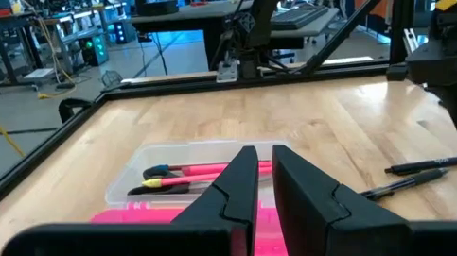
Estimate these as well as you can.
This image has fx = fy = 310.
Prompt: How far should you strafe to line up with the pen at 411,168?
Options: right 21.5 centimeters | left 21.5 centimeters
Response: right 21.5 centimeters

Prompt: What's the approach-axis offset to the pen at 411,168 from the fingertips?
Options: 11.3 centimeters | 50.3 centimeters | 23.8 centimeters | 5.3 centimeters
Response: 23.8 centimeters

